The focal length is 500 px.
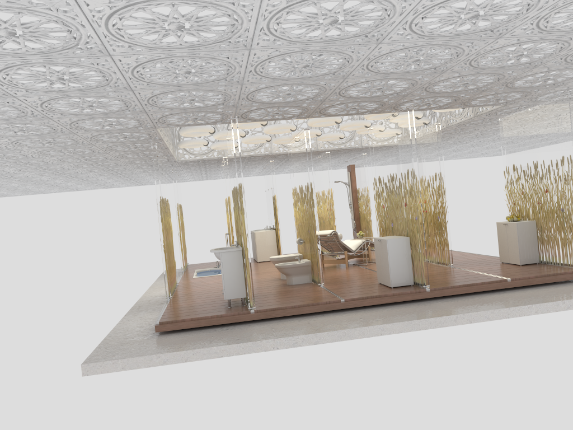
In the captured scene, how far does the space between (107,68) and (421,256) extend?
4739 mm

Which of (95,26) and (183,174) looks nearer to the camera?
(95,26)

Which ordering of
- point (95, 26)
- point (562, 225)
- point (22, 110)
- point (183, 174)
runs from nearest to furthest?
1. point (95, 26)
2. point (22, 110)
3. point (562, 225)
4. point (183, 174)

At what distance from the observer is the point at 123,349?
19.3ft

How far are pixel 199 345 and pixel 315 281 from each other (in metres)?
3.03

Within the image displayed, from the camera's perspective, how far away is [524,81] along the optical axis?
23.2 feet

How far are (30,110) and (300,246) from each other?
17.2 ft

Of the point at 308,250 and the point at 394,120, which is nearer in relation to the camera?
the point at 394,120

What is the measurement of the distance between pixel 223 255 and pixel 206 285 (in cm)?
280

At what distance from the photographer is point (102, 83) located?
5183 millimetres

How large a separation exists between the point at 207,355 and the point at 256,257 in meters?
7.69

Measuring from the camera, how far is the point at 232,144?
680 cm

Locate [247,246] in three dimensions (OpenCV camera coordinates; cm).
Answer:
(-53, 43, 677)

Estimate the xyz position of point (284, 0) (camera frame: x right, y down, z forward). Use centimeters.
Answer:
(-1, -153, 355)

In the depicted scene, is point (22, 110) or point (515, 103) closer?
point (22, 110)

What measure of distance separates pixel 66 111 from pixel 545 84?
6.74 metres

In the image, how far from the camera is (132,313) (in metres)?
8.18

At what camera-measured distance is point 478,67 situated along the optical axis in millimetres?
5985

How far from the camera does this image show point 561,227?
7768 millimetres

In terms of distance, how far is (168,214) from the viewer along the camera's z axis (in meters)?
9.16

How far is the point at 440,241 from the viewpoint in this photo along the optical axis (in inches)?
362

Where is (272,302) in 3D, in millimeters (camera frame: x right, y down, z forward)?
(-205, 1253, 7146)

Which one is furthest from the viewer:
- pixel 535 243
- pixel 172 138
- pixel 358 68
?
pixel 172 138
